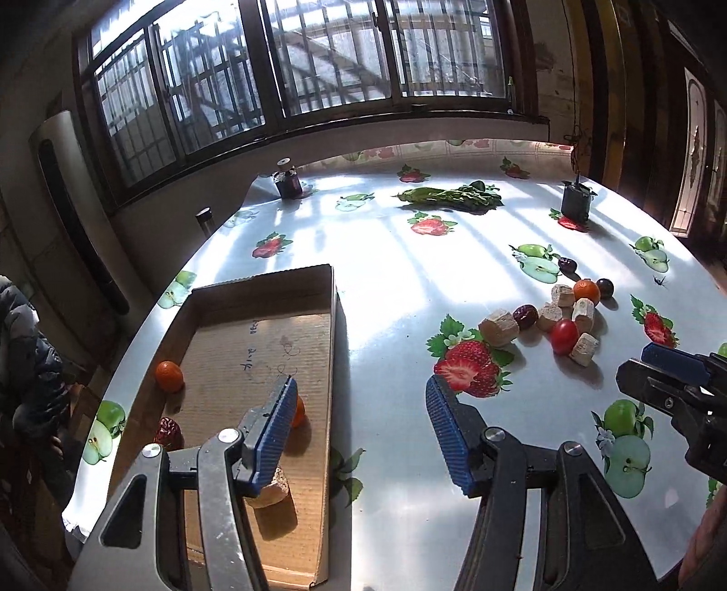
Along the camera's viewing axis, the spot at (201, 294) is 32.4 cm out.
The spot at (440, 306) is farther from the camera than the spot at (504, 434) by 21.2 cm.
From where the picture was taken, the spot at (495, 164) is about 57.4 cm away.
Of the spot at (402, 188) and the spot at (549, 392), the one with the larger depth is the spot at (402, 188).
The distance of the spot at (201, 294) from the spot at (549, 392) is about 40.1 cm.
